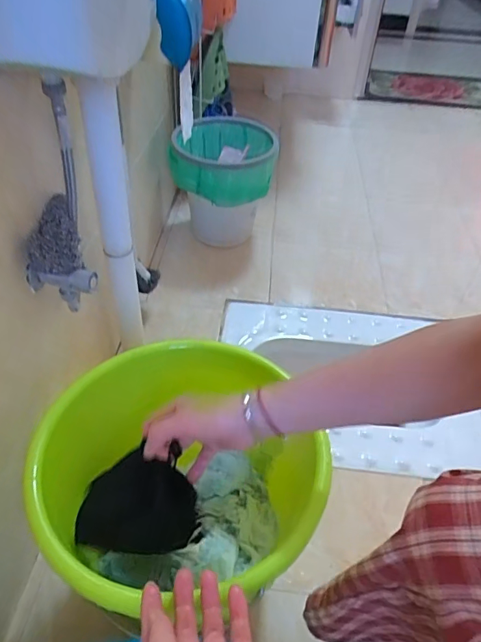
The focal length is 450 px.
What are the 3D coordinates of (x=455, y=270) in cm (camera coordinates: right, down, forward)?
(61.1, -14.3, 128.6)

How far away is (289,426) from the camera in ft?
1.419

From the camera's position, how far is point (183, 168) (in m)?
1.029

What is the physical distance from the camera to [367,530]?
73.9 centimetres

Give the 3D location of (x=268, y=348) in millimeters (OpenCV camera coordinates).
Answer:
(66, 64, 1057)

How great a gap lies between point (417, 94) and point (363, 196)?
1.014m

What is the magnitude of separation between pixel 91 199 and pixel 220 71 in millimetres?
755

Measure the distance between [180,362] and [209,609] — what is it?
298 mm

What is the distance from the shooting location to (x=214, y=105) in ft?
4.066

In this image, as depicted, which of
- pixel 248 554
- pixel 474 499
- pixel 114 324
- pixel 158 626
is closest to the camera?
pixel 474 499

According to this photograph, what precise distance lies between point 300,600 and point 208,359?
0.377 m

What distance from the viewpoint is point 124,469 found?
489mm

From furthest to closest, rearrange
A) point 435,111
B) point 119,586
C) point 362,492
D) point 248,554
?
point 435,111 > point 362,492 > point 248,554 > point 119,586

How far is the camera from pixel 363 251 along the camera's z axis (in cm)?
133.6

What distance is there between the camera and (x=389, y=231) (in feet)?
4.591

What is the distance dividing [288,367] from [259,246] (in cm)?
35.1

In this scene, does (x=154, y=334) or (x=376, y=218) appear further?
(x=376, y=218)

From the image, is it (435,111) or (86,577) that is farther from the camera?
(435,111)

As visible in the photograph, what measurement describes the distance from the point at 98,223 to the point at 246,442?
1.479 ft

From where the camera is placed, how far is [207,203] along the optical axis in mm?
1112

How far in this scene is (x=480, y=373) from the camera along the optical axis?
14.62 inches

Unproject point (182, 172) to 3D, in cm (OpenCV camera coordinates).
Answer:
(-13.2, -34.0, 103.9)

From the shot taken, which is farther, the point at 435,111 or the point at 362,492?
the point at 435,111
